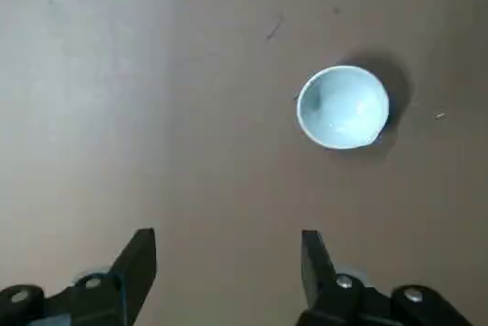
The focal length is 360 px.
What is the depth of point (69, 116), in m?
0.345
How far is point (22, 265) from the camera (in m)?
0.445
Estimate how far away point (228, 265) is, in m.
0.378
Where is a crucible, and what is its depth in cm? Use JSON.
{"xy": [344, 108], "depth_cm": 28.2}
